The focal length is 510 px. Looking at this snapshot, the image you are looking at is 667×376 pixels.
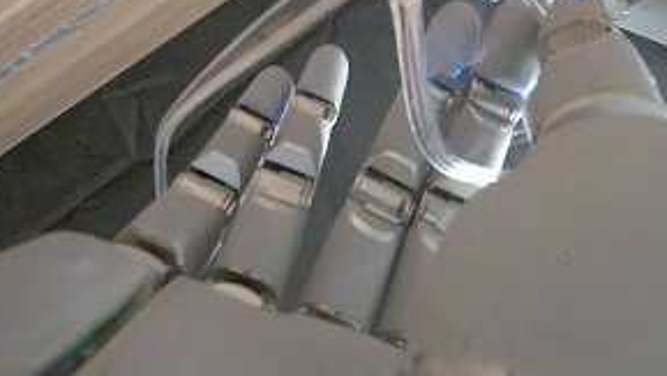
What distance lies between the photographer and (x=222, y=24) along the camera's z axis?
635mm

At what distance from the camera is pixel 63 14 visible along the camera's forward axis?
1.140ft

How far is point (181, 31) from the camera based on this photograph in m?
0.619

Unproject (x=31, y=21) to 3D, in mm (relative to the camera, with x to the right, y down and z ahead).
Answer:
(-183, -93, 328)

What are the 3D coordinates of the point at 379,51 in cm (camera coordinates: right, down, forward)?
(6.0, -15.7, 64.4)

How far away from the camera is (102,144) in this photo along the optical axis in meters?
0.667

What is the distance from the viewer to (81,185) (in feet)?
2.221

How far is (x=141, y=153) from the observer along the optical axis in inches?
26.38

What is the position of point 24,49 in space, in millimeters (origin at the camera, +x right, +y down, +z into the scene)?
(-208, -86, 363)

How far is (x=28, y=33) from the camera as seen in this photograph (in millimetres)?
343

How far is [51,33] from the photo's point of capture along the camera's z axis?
14.47 inches

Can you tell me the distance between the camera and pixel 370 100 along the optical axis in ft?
2.157
